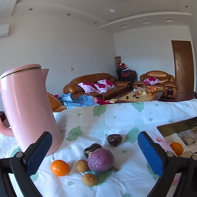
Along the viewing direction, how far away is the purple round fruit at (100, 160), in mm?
154 millimetres.
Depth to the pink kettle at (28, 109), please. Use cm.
19.2 centimetres.
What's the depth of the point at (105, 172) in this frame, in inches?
6.5 inches.
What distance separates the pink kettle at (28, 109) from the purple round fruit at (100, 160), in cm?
18.5 centimetres.
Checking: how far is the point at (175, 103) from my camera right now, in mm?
313 millimetres.
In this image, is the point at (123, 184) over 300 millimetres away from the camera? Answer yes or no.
No.
